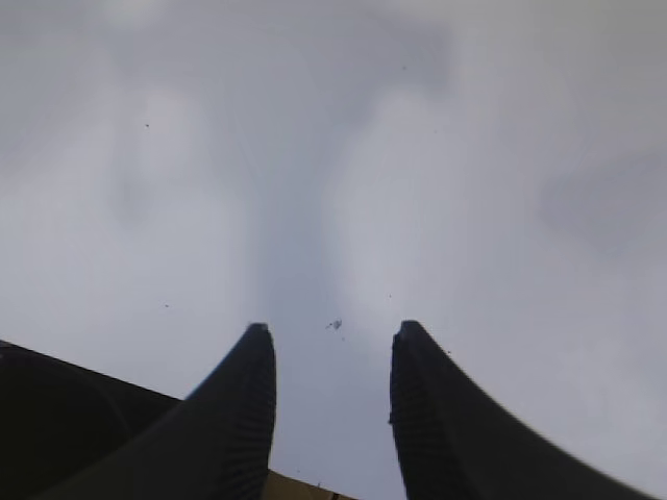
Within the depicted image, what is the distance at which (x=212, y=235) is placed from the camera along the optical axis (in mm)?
277

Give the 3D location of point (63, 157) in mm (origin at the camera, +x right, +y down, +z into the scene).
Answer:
(-142, -38, 269)

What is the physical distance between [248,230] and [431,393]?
0.668 feet

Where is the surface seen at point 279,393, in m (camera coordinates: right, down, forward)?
(-0.032, 0.093, 0.294)

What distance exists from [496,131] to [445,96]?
3.3 cm

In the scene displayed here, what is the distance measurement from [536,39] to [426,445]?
0.774 ft

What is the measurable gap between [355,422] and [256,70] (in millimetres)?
203

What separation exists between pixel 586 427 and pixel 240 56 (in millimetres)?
283

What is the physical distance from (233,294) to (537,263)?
0.550 feet

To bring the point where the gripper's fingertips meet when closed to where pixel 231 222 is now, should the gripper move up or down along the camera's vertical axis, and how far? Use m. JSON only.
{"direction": "up", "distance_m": 0.030}

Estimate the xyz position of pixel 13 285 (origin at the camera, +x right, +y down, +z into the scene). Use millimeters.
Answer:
(-175, 30, 280)

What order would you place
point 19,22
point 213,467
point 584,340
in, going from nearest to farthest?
point 213,467
point 19,22
point 584,340

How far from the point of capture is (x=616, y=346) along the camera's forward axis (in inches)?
11.42

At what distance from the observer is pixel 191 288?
282 mm

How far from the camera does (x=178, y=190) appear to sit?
0.273 meters

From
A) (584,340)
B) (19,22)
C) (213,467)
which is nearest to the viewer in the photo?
(213,467)

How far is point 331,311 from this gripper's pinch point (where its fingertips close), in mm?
166

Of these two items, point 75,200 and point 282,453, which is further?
point 282,453

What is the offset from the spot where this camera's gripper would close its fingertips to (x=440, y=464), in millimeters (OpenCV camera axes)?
(17, 9, -45)

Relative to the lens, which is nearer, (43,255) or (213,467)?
(213,467)

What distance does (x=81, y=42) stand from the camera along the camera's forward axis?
260 mm

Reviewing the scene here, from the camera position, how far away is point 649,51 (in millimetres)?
262

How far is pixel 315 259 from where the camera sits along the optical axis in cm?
28.0

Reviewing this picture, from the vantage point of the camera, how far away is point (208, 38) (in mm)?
259

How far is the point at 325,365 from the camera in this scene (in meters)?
0.291

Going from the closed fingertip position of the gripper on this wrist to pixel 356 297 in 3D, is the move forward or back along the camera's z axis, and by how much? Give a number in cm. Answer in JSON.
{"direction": "forward", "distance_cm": 16.3}
